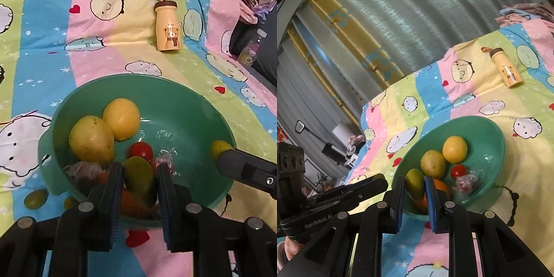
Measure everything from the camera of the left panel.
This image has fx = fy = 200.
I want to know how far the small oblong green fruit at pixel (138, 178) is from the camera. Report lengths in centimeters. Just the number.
11.6
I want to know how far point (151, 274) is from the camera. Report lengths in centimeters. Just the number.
17.5
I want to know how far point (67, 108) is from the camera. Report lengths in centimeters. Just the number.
21.7
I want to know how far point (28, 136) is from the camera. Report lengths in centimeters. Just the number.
25.6
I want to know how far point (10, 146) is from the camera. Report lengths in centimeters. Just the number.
23.8
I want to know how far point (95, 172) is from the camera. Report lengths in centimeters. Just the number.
20.9
